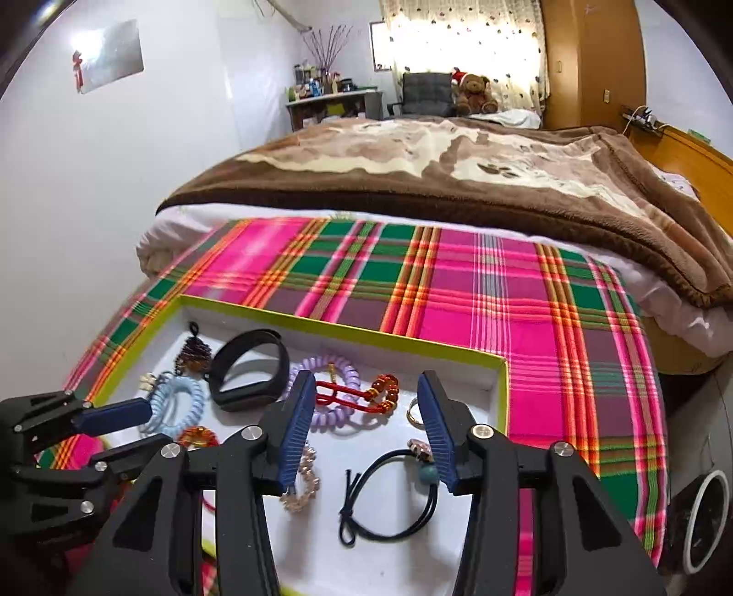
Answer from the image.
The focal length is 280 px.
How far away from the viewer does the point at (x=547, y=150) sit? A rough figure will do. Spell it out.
eighty-nine centimetres
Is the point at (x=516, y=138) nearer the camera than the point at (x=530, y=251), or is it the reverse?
the point at (x=530, y=251)
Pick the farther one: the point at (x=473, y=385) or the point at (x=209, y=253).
the point at (x=209, y=253)
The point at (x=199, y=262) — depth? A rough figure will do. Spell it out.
thirty-three centimetres
